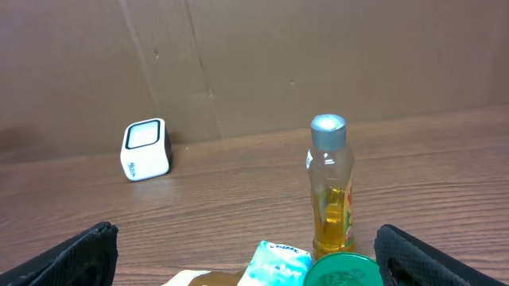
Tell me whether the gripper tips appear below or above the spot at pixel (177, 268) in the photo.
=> In the photo, the gripper tips are above the spot at pixel (177, 268).
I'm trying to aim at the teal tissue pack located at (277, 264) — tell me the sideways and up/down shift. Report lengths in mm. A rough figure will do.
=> Slide 22 millimeters to the right and 121 millimeters down.
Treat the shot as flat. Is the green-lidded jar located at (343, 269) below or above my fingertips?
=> The green-lidded jar located at (343, 269) appears below the fingertips in the shot.
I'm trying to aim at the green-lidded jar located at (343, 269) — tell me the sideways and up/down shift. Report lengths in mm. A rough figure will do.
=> Slide 67 millimeters to the right and 94 millimeters down.
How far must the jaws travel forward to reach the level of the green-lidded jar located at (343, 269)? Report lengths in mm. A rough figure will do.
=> Around 62 millimeters to go.
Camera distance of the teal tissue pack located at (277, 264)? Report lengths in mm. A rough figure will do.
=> 225 millimeters, roughly.
